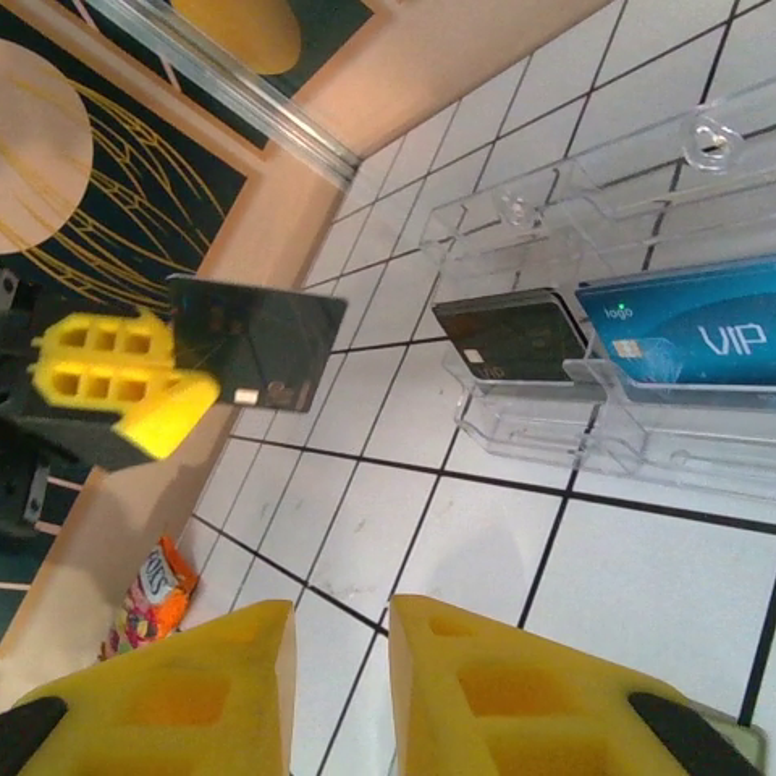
[request] If you cropped inward from the right edge of this photo, which would be cut off first, the dark credit card seen at (257, 345) or the blue card seen at (715, 333)?
[reply] the blue card
[request] Suppose a hand passes sideways just in front of the lens, blocking the blue card seen at (715, 333) later than the dark credit card seen at (257, 345). From which side, left or right, did it enter?
[reply] left
